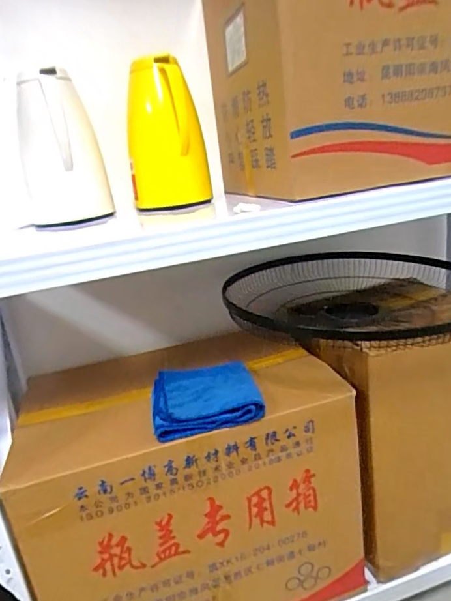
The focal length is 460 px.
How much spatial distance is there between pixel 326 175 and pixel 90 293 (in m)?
0.607

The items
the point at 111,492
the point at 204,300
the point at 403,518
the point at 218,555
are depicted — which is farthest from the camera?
the point at 204,300

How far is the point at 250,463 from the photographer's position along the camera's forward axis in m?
0.765

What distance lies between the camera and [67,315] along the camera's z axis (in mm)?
1069

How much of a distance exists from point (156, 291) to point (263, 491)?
1.663 ft

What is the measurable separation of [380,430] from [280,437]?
233 millimetres

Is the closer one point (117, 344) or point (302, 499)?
point (302, 499)

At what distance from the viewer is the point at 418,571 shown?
96.3 cm

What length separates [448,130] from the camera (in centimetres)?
74.3

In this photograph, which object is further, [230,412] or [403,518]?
[403,518]

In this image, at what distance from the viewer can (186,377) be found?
0.887 m

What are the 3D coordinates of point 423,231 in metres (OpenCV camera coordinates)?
(0.440, -0.154, 1.020)

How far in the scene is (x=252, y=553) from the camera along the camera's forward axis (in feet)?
2.687

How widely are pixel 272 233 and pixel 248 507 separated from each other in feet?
1.544

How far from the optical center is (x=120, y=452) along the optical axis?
2.350 ft

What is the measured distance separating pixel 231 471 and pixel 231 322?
405 millimetres

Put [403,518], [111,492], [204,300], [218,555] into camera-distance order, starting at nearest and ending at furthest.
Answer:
[111,492]
[218,555]
[403,518]
[204,300]

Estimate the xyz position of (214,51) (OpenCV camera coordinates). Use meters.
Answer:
(-0.023, -0.525, 0.965)

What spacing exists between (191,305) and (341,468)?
19.22 inches

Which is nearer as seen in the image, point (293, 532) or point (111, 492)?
point (111, 492)

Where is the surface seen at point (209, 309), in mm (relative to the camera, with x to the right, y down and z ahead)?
(-38, 23, 1093)

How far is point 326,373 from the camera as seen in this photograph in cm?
85.8

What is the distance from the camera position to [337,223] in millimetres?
682
